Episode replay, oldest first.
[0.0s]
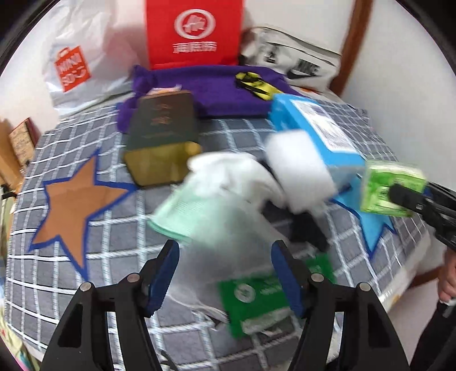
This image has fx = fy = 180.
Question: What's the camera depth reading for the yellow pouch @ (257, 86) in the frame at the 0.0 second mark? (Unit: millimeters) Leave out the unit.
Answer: 328

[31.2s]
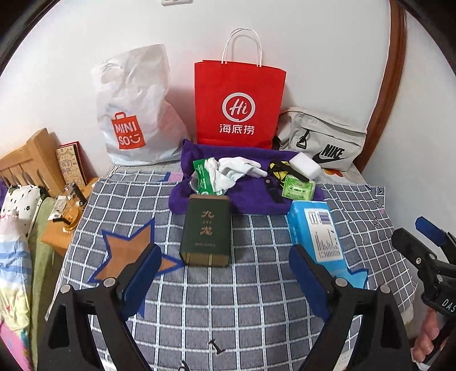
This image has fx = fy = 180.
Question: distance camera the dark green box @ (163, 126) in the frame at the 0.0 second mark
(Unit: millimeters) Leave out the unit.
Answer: 158

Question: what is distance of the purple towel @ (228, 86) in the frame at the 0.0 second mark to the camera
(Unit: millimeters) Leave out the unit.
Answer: 343

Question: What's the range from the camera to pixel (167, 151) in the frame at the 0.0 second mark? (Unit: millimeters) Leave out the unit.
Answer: 154

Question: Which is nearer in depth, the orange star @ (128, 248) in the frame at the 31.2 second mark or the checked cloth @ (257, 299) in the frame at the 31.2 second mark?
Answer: checked cloth

